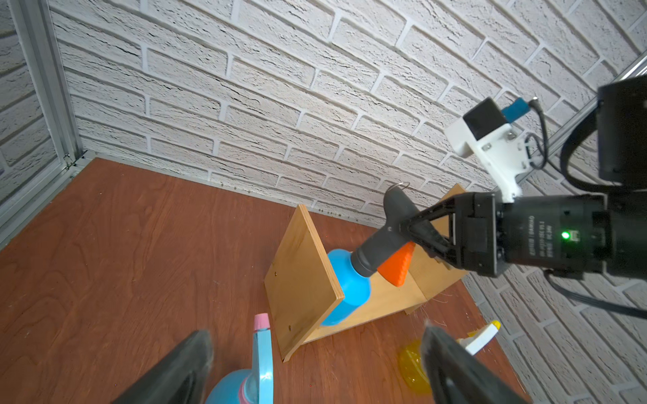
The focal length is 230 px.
**Question:** From the camera's point of view, is the point at [94, 82] or the point at [494, 280] farther away?
A: the point at [94, 82]
B: the point at [494, 280]
**Answer:** B: the point at [494, 280]

**Question:** camera to the point at [393, 102] distance pls
A: 27 centimetres
B: 54 centimetres
**Answer:** B: 54 centimetres

**Question:** What distance is the point at [448, 105] from the camera at?
A: 172 centimetres
B: 56 centimetres
C: 32 centimetres
D: 98 centimetres
**Answer:** B: 56 centimetres

**Question:** Quick check: how far is the point at [469, 82] from the point at [522, 293]?
A: 38 centimetres
B: 61 centimetres
**Answer:** B: 61 centimetres

**Question:** Quick one: depth of the point at [469, 82]?
A: 52 centimetres
B: 28 centimetres
C: 99 centimetres
D: 15 centimetres
**Answer:** A: 52 centimetres

**Question:** The point at [96, 305] is how far from the point at [393, 102]?
A: 103 centimetres
B: 66 centimetres
**Answer:** B: 66 centimetres

